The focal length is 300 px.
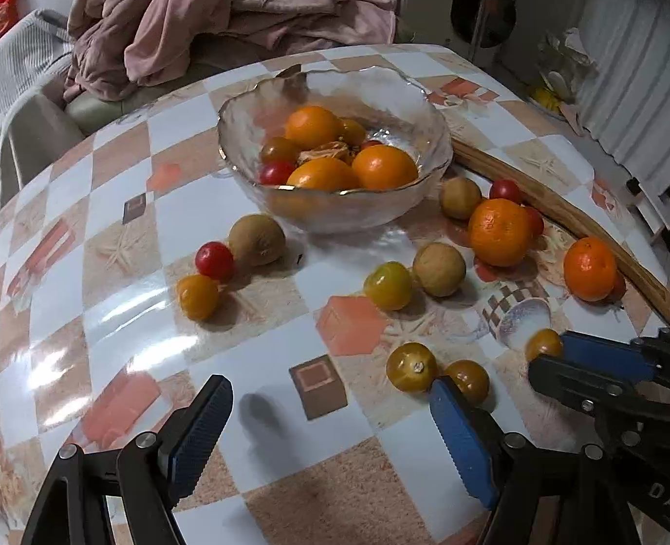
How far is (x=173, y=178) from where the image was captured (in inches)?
7.54

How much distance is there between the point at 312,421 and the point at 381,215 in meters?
0.097

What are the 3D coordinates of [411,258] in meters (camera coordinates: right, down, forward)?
(0.041, -0.008, 0.157)

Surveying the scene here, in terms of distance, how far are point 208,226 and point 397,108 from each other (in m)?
0.144

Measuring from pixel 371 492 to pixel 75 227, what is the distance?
271mm

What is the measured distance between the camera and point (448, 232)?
0.546ft

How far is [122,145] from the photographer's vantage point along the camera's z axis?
8.48 inches

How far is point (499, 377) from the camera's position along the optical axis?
4.92 inches

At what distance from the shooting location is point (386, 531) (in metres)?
0.091

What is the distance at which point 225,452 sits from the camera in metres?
0.108

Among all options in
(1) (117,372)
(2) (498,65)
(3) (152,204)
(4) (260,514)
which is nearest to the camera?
(4) (260,514)

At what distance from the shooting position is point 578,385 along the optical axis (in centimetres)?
8.4

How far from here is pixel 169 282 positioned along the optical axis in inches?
5.88

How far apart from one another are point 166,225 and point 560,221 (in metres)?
0.266

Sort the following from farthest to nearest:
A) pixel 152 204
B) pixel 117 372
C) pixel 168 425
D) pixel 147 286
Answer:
pixel 152 204 → pixel 147 286 → pixel 117 372 → pixel 168 425

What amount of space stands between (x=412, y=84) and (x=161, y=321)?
0.664 feet

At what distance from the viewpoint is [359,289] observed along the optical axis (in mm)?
148

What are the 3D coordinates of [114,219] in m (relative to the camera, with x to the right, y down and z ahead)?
(-0.160, -0.042, 0.175)

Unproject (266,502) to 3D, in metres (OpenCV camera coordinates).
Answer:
(-0.029, 0.097, 0.098)

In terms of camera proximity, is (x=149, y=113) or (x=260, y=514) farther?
(x=149, y=113)

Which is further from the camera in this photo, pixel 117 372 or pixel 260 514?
pixel 117 372

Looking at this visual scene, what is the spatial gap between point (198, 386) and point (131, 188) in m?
0.167

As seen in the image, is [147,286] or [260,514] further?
[147,286]
